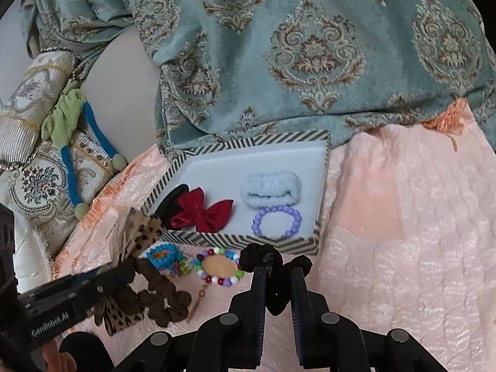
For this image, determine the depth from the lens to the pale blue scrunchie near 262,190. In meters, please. 0.306 meters
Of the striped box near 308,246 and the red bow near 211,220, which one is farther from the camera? the red bow
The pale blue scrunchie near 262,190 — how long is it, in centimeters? 8.4 centimeters
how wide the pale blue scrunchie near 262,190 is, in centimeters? 4.8 centimeters
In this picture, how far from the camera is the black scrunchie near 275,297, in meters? 0.116 meters
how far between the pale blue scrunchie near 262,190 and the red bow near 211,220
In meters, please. 0.087 meters
